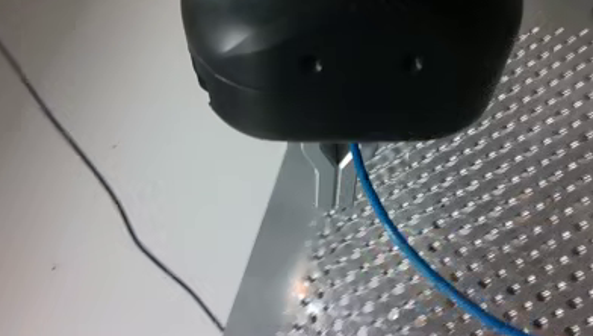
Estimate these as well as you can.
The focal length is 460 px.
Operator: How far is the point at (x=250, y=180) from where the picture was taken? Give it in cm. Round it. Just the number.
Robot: 45
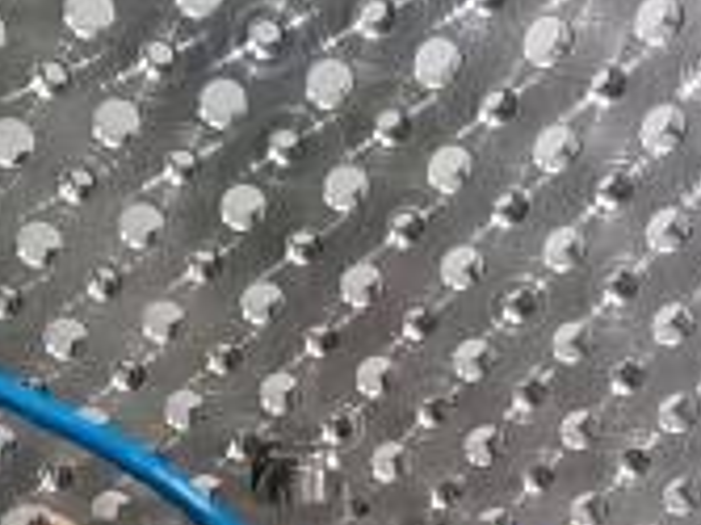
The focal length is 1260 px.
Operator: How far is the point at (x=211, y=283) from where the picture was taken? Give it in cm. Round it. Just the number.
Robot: 25
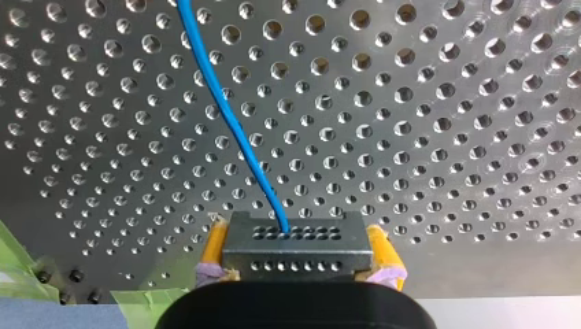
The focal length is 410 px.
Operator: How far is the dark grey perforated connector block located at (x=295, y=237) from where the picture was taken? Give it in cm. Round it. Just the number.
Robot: 12
